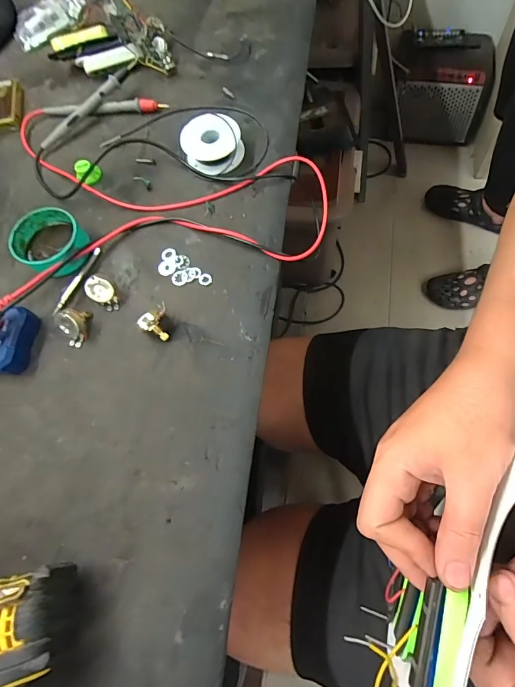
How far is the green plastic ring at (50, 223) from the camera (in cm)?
35.5
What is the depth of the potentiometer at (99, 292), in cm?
33.6
